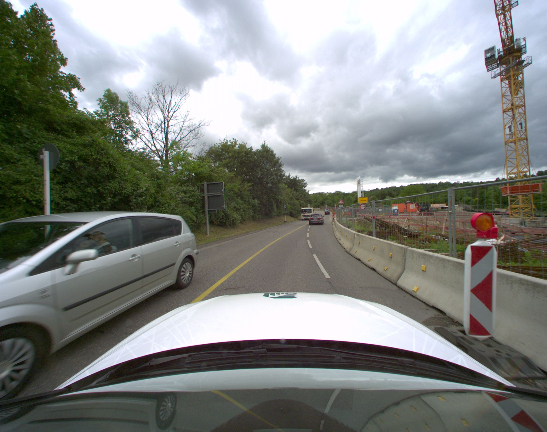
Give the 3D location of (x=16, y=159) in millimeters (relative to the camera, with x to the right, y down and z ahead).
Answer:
(-6778, -1404, 5317)

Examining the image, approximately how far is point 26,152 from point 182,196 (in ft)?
21.8

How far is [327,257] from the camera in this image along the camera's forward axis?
728 centimetres

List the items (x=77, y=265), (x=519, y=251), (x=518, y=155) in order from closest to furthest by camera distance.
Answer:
(x=77, y=265) < (x=519, y=251) < (x=518, y=155)

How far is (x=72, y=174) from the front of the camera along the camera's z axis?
6373 mm

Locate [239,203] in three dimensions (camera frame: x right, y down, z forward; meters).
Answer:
(-3.92, -1.19, 21.22)

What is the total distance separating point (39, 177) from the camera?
5233mm

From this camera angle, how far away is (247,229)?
2013cm

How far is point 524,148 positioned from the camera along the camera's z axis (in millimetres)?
30509

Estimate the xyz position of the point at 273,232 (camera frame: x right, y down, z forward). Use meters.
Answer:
(-0.30, 1.47, 17.00)

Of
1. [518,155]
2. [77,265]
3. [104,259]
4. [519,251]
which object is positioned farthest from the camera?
[518,155]

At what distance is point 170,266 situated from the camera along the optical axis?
12.4 feet

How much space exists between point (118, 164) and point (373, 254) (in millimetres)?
9032

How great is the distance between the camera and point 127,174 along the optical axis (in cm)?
737

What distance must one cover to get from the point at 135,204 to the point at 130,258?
296 inches

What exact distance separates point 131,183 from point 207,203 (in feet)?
21.4

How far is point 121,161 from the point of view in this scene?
7381 millimetres

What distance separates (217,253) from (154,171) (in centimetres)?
533

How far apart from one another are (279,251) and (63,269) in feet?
22.1

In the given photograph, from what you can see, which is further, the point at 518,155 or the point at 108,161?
the point at 518,155

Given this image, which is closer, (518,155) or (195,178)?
(195,178)

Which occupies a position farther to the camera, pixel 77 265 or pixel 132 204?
pixel 132 204

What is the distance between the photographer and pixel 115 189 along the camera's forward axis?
710cm
